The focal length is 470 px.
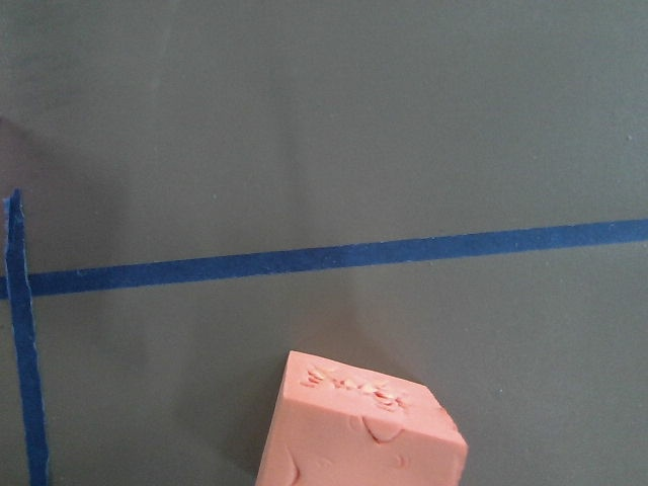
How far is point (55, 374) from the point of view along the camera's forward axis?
0.663ft

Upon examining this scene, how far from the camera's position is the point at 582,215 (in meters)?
0.207

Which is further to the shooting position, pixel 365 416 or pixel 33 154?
pixel 33 154

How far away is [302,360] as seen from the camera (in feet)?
0.630

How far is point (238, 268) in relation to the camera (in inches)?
8.01

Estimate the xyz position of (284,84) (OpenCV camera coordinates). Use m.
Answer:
(-0.017, -0.069, 0.202)

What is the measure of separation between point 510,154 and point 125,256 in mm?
173

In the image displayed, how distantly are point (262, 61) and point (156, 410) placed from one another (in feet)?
0.516

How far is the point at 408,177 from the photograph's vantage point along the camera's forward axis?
0.671 ft

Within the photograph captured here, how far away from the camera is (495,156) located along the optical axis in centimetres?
20.5

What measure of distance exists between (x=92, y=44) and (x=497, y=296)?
0.205 metres

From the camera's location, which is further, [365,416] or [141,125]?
[141,125]

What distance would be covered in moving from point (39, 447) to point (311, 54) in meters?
0.206

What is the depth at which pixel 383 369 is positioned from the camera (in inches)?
8.12

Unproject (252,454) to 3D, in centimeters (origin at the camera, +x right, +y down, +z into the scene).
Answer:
(-3.1, 9.1, 20.6)

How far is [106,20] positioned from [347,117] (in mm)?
110

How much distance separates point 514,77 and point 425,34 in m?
0.043

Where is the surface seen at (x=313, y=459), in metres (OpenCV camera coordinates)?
(-0.003, 0.066, 0.145)

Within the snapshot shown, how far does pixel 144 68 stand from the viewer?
20.0 centimetres

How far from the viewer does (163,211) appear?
202mm
